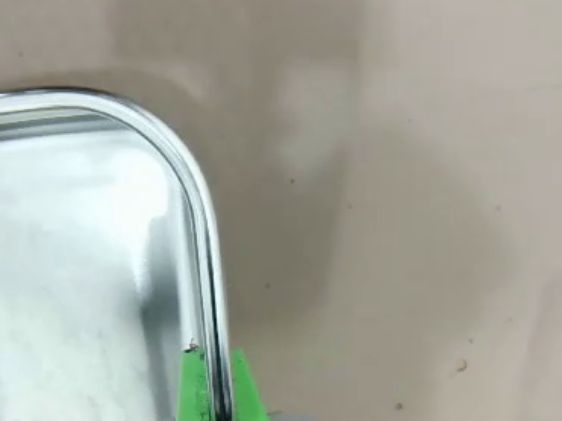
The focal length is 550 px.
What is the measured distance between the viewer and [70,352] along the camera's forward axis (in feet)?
0.516

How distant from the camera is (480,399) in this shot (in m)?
0.169

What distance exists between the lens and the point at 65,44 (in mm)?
145

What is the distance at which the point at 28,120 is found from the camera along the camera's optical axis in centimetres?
14.0

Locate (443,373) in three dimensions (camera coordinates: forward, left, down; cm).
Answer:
(16.7, -5.3, 5.1)

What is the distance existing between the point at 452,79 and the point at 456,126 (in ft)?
0.045

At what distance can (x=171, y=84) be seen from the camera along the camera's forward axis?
0.149m

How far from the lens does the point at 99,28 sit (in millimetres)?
145

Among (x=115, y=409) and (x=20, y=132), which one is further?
(x=115, y=409)

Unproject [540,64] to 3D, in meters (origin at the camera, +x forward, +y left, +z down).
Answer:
(0.153, -0.080, -0.046)

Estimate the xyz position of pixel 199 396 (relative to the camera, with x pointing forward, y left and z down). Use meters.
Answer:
(0.125, 0.019, 0.044)

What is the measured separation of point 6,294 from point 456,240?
13.8 cm

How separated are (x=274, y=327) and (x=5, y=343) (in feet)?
0.282

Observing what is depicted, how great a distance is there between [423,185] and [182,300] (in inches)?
3.06

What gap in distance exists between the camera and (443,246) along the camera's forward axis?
160 millimetres

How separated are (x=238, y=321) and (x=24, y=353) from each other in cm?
6.9

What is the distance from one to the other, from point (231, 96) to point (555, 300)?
0.121 metres

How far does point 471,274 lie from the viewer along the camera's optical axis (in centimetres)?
16.2

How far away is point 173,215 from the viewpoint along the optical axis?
0.151 metres
